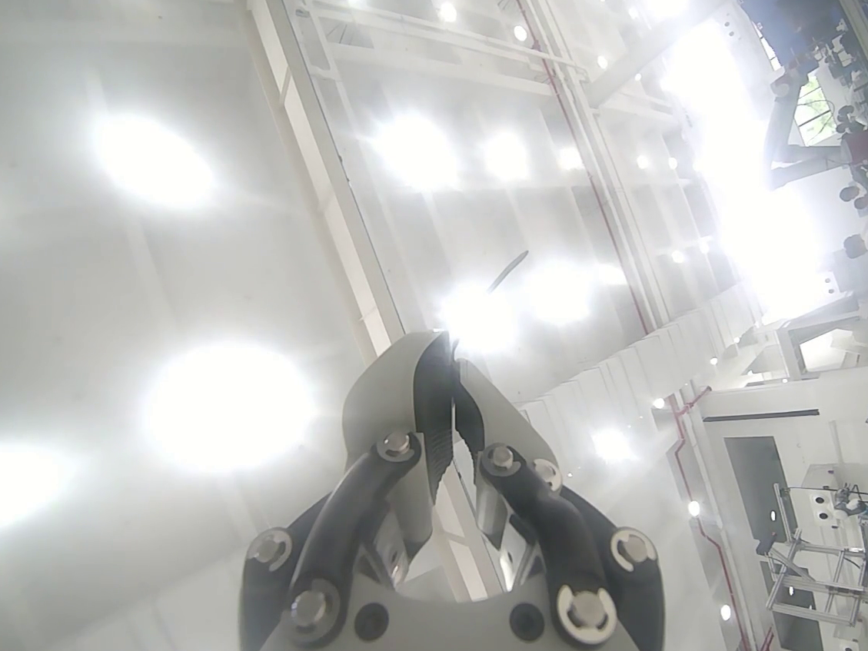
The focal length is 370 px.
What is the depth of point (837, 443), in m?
5.063
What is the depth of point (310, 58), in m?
4.927
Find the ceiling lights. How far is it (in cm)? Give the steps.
Position in the image: (150, 159)
Edge pixels: (103, 134), (204, 195)
Span in pixels = sqrt((204 - 103)^2 + (195 - 134)^2) = 118 px
Physical span: about 127.7 cm
Distance = focal length * physical span / span in pixels = 370 * 127.7 / 118 = 400.4 cm
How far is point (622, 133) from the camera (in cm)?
710.1
